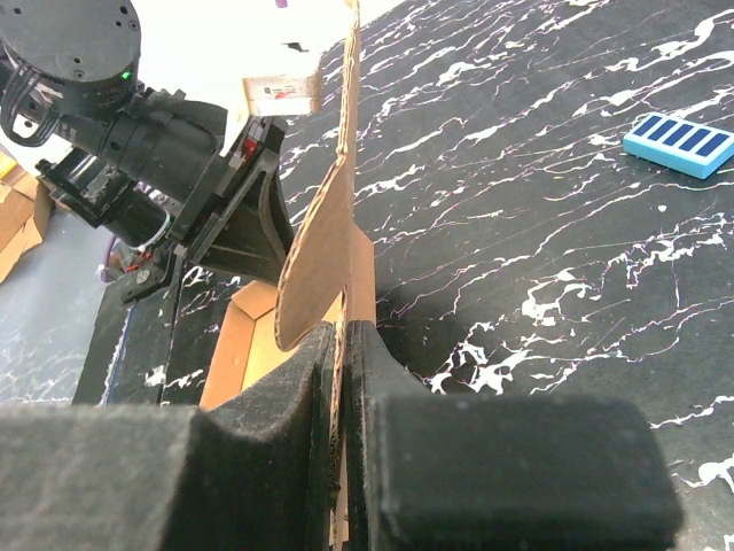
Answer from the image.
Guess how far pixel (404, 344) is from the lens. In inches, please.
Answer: 12.3
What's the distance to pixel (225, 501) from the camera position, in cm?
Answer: 4.7
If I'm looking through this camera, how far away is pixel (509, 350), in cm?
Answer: 27.4
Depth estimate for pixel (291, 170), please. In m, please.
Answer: 0.523
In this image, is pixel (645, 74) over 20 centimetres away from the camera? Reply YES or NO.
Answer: YES
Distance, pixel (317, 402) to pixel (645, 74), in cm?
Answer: 39.5
